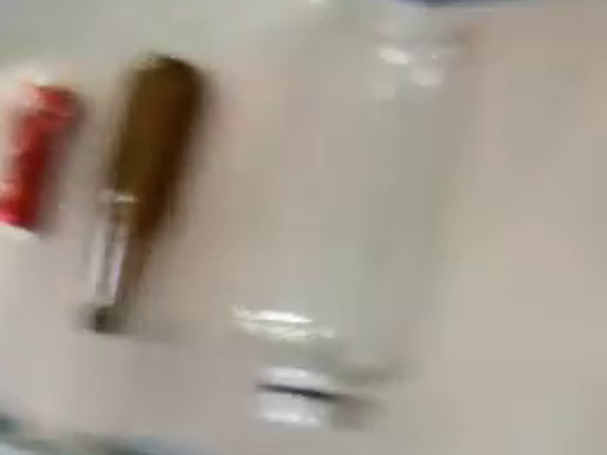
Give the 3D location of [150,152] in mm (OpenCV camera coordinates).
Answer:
(-100, -50, 550)

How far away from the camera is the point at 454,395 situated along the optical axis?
412 millimetres

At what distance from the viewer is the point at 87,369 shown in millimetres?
574

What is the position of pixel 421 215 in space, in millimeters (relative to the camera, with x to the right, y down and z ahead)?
(64, -7, 462)

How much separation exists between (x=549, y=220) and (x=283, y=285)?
16.3cm

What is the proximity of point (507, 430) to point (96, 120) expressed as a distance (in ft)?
1.382

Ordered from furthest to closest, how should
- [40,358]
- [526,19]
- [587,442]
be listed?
[40,358] → [526,19] → [587,442]

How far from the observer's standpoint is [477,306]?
0.422 meters

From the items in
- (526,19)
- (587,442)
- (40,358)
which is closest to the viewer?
(587,442)

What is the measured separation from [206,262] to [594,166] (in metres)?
0.251

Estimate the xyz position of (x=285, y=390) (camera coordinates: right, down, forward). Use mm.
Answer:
(-11, 91, 472)

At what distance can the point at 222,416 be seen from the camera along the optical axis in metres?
0.491

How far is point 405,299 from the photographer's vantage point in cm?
44.8

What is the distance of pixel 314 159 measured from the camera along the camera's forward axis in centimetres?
51.8

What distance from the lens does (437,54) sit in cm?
49.2

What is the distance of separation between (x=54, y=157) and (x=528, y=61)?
0.377 meters

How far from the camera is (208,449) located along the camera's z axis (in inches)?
19.21

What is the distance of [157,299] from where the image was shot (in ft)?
1.826

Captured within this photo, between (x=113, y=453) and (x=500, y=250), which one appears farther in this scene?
(x=113, y=453)

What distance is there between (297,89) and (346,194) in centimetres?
9.2

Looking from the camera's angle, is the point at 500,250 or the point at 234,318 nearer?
the point at 500,250

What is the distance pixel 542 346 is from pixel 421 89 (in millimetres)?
175
